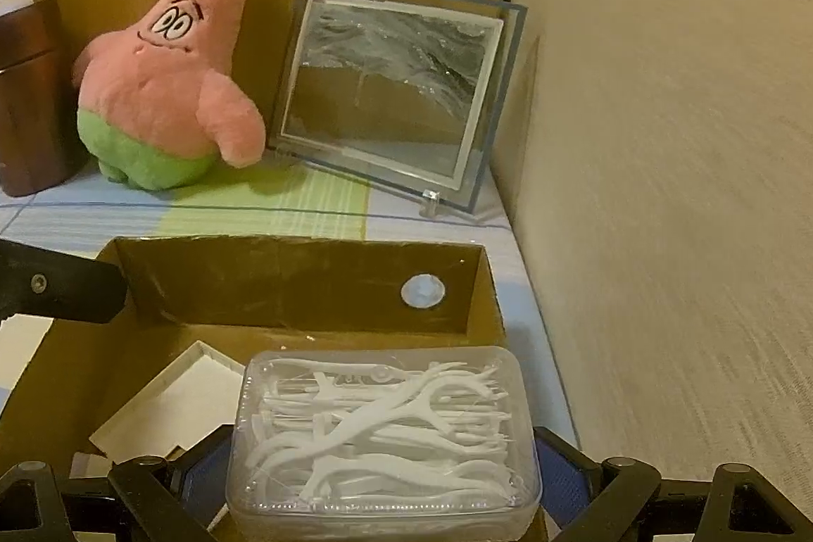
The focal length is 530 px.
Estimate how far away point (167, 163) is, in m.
0.410
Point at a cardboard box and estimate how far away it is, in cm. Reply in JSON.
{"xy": [308, 279], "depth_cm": 29.3}
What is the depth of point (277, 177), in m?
0.463
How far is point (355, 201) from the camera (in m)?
0.438
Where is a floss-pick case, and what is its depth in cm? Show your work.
Location: (383, 444)
Edges: (231, 449), (535, 444)
Size in the image = sqrt((535 - 231)^2 + (449 - 444)^2) = 304 px
Real size ≈ 7.2 cm
Distance = focal length * real size / size in the image = 530 * 7.2 / 304 = 12.6 cm
